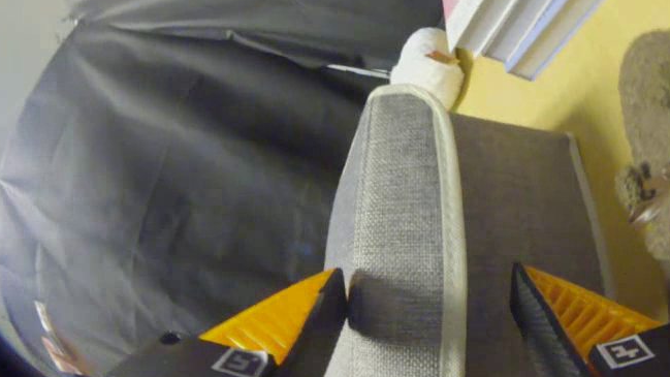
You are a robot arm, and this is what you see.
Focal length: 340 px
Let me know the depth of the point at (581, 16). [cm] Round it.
21
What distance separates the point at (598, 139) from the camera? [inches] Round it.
8
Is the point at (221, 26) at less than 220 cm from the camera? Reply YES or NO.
YES
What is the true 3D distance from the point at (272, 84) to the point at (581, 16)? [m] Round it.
0.84
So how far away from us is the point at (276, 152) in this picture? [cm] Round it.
84
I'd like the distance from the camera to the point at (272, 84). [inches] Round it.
36
